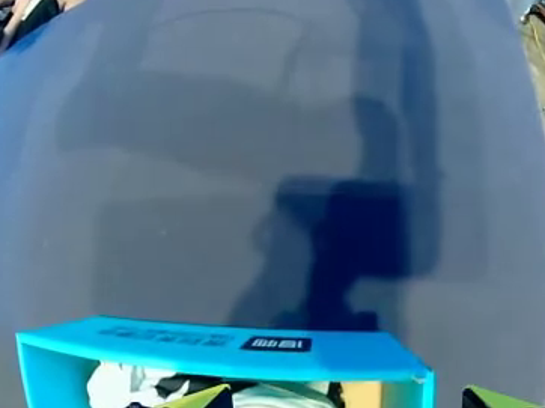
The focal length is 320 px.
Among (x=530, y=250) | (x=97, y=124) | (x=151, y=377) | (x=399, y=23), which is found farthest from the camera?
(x=97, y=124)

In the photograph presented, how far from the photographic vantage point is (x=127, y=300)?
353 millimetres

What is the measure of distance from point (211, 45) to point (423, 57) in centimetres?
29.0

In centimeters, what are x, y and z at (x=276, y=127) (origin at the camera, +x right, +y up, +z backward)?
(0.1, 9.0, -36.9)

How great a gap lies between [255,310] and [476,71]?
0.427m

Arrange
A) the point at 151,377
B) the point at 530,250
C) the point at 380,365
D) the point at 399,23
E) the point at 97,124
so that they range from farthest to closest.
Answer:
the point at 97,124 > the point at 399,23 > the point at 530,250 > the point at 151,377 > the point at 380,365

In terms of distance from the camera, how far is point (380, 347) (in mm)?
230

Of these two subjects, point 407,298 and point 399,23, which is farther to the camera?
point 399,23

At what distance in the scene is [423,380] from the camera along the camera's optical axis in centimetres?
16.0

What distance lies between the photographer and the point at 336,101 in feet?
1.202

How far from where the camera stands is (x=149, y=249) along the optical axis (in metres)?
0.361

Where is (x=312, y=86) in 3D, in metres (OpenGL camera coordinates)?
(0.042, 0.147, -0.376)

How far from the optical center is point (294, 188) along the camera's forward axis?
1.143 ft

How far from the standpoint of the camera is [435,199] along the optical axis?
0.323 meters

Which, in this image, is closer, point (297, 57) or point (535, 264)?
point (535, 264)

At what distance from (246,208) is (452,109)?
0.279 metres

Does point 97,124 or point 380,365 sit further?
point 97,124

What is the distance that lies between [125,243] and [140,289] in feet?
0.200

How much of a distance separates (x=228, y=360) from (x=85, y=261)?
290mm

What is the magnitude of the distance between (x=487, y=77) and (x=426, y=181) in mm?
201

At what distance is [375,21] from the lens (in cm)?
39.2

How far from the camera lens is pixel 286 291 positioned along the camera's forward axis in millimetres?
325

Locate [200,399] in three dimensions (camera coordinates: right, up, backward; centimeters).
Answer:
(-2.7, -6.2, -9.0)
